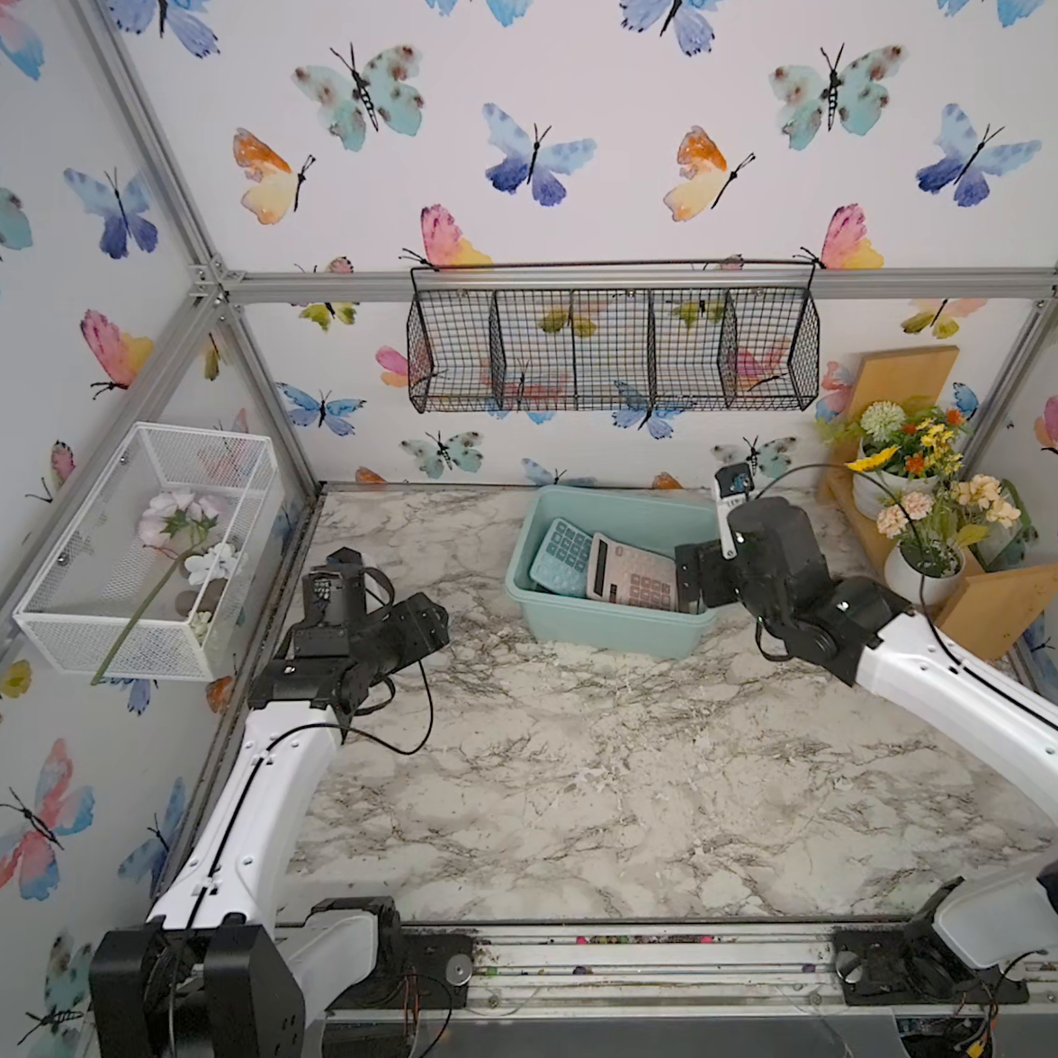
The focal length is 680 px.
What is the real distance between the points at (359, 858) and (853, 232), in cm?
104.2
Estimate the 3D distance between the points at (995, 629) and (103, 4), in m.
1.310
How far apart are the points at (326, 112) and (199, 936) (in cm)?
85.8
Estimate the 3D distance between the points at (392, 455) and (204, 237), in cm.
42.9
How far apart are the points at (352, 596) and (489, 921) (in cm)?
43.1
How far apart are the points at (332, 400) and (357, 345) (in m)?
0.133
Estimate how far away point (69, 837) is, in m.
0.724
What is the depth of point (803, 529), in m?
0.579
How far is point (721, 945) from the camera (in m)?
0.775
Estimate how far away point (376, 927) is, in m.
0.649
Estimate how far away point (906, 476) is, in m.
0.990
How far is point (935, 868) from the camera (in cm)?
82.7
